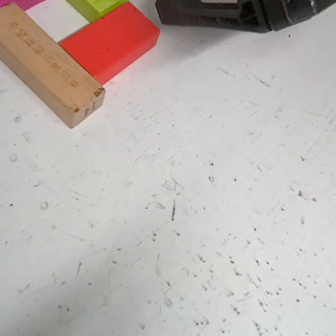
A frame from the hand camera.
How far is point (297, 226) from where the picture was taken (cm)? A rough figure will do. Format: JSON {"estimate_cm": 24}
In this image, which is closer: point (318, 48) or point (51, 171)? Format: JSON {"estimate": "point (51, 171)"}
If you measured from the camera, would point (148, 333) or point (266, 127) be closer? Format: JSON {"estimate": "point (148, 333)"}
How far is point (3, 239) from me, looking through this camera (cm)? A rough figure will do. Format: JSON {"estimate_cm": 19}
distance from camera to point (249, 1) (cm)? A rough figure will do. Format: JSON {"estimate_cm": 21}
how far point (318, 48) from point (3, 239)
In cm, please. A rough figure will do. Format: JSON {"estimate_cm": 27}
